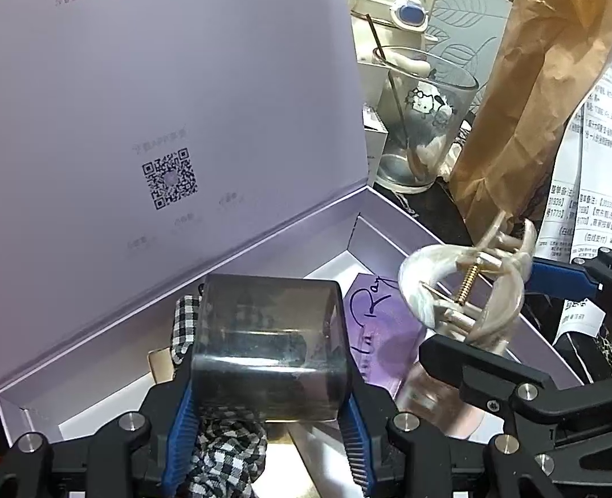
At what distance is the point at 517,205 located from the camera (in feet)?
0.673

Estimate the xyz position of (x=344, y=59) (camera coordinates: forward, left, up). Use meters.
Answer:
(0.155, -0.021, 0.094)

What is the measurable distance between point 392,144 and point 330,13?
144 millimetres

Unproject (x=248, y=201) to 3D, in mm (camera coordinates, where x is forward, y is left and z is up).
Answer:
(148, 24, 21)

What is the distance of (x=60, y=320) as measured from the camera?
0.350ft

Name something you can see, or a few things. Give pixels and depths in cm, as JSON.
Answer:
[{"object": "open lavender gift box", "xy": [387, 215], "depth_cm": 19.7}, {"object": "smoky translucent cube", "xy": [273, 347], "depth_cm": 9.7}]

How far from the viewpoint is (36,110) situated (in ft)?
0.258

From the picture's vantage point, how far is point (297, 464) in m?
0.113

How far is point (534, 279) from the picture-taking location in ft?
0.508

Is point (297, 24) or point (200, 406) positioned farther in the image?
point (297, 24)

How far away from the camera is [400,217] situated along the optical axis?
190 mm

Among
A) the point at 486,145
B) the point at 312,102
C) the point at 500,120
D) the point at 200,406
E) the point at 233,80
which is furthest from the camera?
the point at 486,145

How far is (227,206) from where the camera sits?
0.142 metres

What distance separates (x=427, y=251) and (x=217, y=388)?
91 millimetres

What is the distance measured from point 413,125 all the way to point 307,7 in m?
0.144

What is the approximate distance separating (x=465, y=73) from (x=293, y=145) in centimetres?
19.6

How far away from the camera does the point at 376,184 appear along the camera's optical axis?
0.960 ft

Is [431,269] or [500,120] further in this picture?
[500,120]
